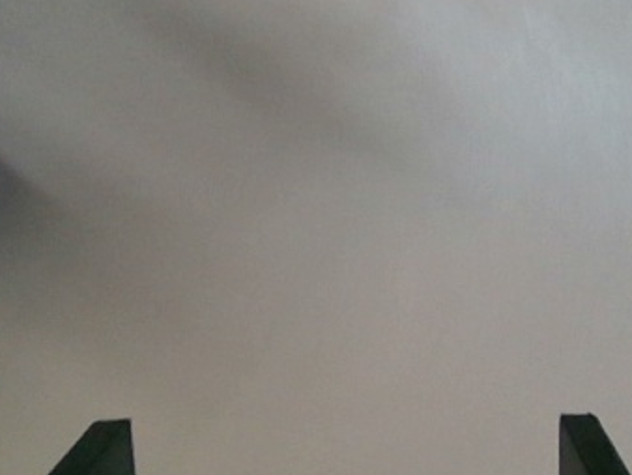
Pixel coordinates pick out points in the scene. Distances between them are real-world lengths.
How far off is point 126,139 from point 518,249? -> 29.3 cm.
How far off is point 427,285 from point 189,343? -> 18.6 cm.
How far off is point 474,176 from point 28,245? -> 33.4 cm.
